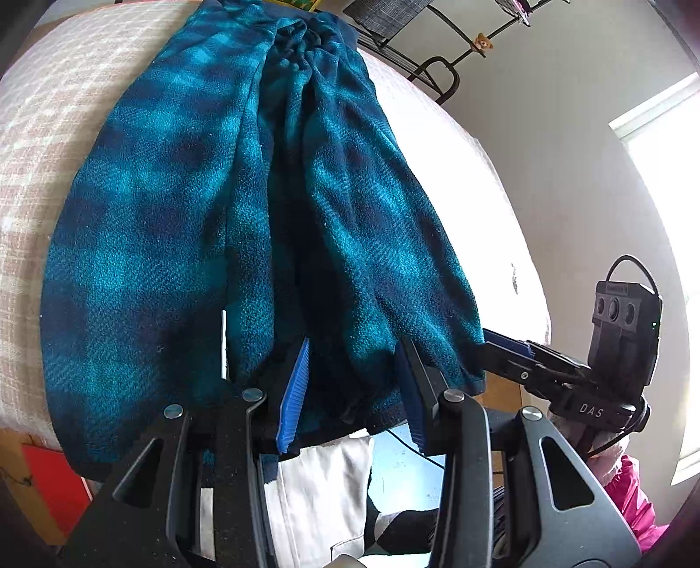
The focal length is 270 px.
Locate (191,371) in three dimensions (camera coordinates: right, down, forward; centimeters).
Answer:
(-7.3, 4.2, 10.4)

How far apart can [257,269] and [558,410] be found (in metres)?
0.198

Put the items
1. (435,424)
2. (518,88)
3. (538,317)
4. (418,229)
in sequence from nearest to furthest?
(435,424)
(418,229)
(538,317)
(518,88)

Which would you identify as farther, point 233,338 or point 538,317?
point 538,317

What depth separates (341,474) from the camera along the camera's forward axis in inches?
12.63

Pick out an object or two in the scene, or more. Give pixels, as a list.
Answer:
- pink checked tablecloth (47, 130)

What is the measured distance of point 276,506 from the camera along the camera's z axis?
25.7 cm

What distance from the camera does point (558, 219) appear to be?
0.916m

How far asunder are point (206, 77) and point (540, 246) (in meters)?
1.278

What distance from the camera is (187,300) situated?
114mm

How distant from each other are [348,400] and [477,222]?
0.420m

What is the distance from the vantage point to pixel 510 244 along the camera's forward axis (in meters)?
0.524

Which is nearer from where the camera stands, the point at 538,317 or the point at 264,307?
the point at 264,307

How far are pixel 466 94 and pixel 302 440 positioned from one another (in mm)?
1890

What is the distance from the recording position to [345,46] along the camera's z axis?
0.268 meters

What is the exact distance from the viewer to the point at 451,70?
982mm

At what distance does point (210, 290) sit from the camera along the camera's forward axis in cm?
12.1

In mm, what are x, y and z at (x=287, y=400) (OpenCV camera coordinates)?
(-20, 39, 79)
